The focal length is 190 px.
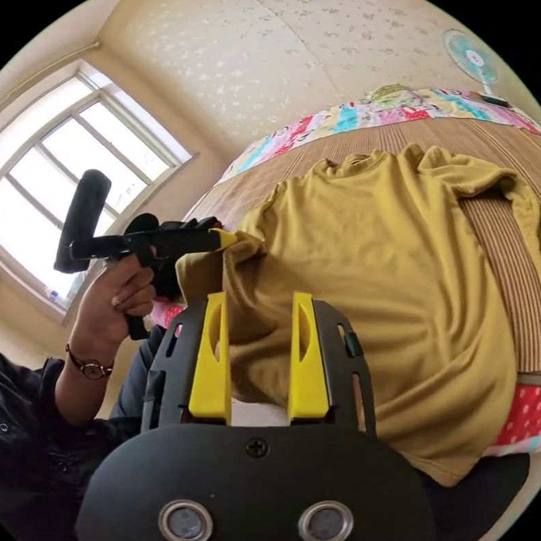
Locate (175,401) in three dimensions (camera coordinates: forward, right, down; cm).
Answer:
(5.3, -3.4, 4.6)

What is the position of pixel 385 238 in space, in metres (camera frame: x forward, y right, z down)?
(0.256, 0.167, -0.050)

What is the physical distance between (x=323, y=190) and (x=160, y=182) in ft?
5.608

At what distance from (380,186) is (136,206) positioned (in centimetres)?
181.1

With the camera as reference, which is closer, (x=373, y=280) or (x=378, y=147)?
(x=373, y=280)

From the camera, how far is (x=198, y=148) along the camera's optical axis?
173.3cm

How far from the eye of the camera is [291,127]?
132.2 cm

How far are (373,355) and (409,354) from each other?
0.038 meters

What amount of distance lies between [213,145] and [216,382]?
2.306m

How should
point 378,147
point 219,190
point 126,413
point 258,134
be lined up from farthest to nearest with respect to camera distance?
point 258,134, point 219,190, point 378,147, point 126,413

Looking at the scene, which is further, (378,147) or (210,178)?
(210,178)

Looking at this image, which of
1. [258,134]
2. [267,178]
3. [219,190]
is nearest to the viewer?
[267,178]

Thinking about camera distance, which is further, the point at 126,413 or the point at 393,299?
the point at 126,413

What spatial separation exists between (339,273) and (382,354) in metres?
0.127

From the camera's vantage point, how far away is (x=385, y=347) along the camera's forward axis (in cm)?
17.1

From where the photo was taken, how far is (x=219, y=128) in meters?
1.626

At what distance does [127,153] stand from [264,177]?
5.496 feet

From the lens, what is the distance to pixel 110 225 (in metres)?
1.333

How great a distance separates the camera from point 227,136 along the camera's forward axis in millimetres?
1687

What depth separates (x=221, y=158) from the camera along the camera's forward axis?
1895mm

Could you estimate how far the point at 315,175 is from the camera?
48.6 cm

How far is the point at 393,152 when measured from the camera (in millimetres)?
421

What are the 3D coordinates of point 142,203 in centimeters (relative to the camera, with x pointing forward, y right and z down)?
(140.5, -108.9, -62.0)
